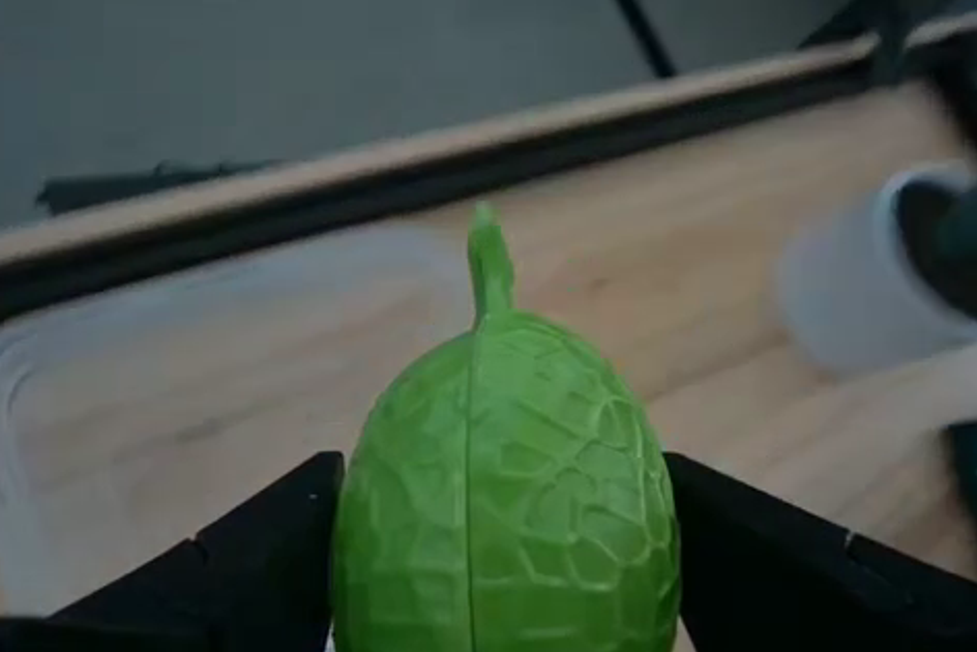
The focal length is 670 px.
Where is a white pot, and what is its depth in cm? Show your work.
Location: (870, 321)
Endpoints: (860, 202), (920, 357)
Size in the image = √((920 - 860)² + (357 - 202)²) = 166 px
Real size ≈ 8.8 cm
Distance = focal length × real size / size in the image = 670 × 8.8 / 166 = 35.5 cm
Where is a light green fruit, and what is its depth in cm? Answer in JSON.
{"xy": [506, 532], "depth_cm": 7.6}
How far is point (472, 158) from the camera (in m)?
0.338
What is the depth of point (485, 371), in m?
0.086
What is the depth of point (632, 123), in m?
0.379
